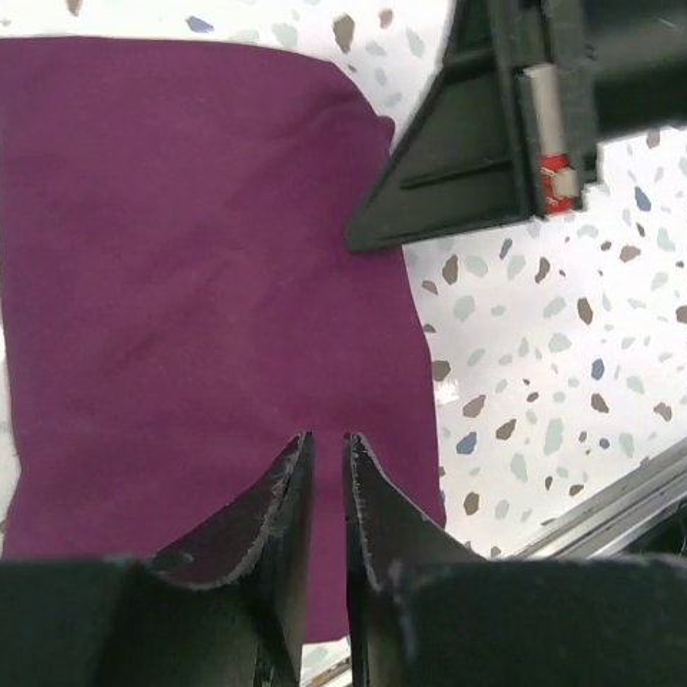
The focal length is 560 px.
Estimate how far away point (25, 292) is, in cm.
25.4
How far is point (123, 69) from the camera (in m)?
0.272
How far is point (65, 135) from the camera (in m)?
0.262
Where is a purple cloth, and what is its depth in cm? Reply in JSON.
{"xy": [195, 318], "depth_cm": 26.9}
